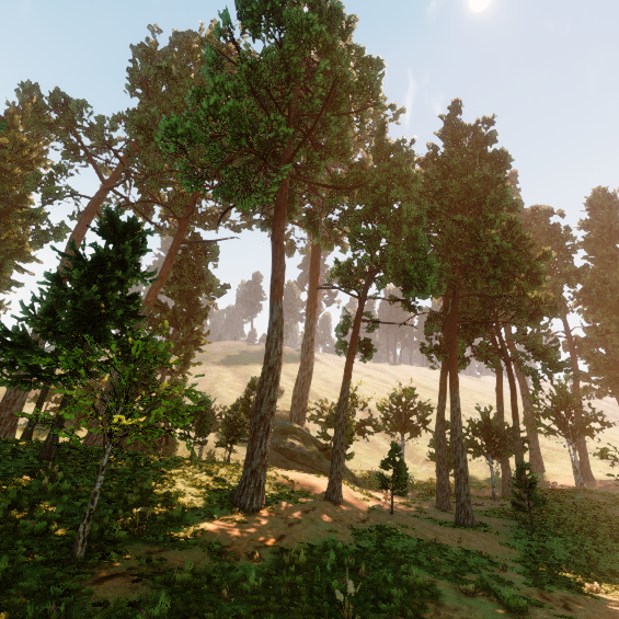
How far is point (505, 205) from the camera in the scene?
23.8 m

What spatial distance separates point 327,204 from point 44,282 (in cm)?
1525

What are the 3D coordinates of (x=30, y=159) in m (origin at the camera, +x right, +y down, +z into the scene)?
(-33.31, -17.77, 42.54)

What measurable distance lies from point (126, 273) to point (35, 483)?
8172 millimetres

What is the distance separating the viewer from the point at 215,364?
7021 centimetres

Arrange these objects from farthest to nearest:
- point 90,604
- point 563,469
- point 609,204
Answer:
point 609,204
point 563,469
point 90,604

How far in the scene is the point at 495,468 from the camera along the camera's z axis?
37430mm

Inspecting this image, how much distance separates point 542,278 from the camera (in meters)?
22.3

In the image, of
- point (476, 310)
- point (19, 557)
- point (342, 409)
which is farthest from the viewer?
point (476, 310)

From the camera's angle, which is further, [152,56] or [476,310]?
[152,56]

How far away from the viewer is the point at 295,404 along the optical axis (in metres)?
33.1

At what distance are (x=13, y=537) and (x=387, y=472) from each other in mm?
34155

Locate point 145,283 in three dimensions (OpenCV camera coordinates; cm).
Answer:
(-807, -124, 1727)

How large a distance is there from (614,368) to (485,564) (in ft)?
115

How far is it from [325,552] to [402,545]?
4671 mm

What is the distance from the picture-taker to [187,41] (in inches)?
1852

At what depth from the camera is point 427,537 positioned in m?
15.7

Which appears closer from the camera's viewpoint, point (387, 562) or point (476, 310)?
point (387, 562)

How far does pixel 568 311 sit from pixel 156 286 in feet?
140

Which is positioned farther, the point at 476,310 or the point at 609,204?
the point at 609,204

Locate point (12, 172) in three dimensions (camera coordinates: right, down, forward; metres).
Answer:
(-33.63, -15.39, 40.35)

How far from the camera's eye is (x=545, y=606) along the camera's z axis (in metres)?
9.26

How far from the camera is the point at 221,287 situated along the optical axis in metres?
40.1
